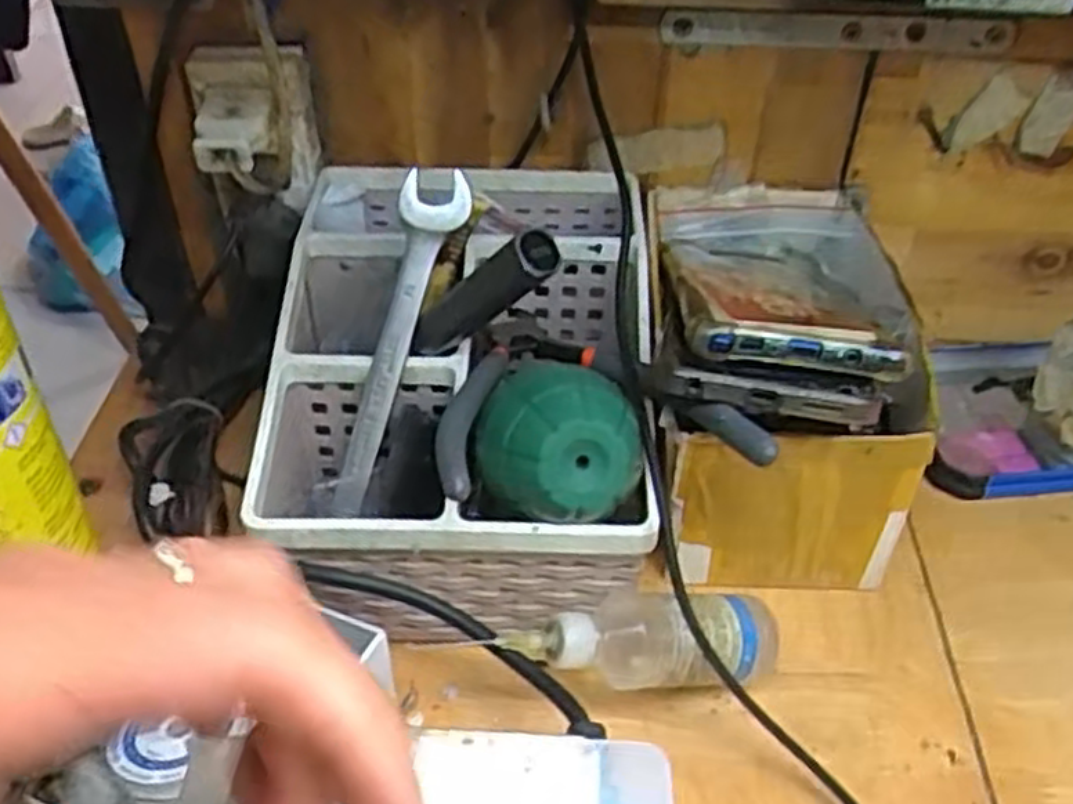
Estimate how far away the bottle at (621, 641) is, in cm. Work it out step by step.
Edges: (499, 641), (778, 641)
True size parallel to the image plane ≈ 10.3 cm
Size in pixels = 778 - 499 = 279 px
Focal length ≈ 1000 px
Depth = focal length · true size / size in pixels = 1000 · 10.3 / 279 = 36.9 cm
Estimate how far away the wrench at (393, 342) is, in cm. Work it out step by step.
Edges: (419, 173), (342, 516)
True size parallel to the image plane ≈ 13.8 cm
Size in pixels = √((419 - 342)² + (516 - 173)²) = 352 px
Depth = focal length · true size / size in pixels = 1000 · 13.8 / 352 = 39.2 cm
